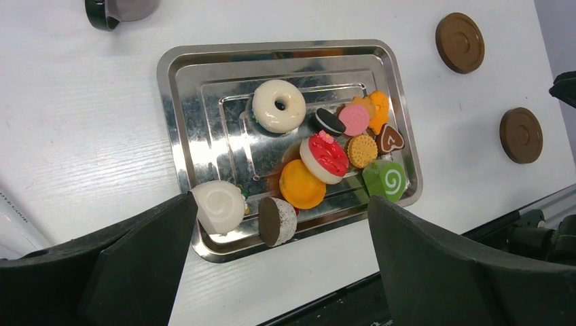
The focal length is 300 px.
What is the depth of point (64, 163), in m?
0.301
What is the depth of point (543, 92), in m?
0.617
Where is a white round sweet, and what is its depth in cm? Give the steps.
Pixel: (278, 120)
Opposite edges: (279, 79), (279, 132)
Size in the image = 132 − 79 = 53 px
True size ≈ 6.7 cm
Depth = focal length × true size / size in the image = 300 × 6.7 / 53 = 37.9 cm
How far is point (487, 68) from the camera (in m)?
0.557
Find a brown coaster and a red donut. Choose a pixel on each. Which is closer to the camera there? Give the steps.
Brown coaster: pixel (521, 130), depth ≈ 56.4 cm
Red donut: pixel (322, 154), depth ≈ 35.0 cm
Compare the depths: 35.0 < 56.4
Answer: red donut
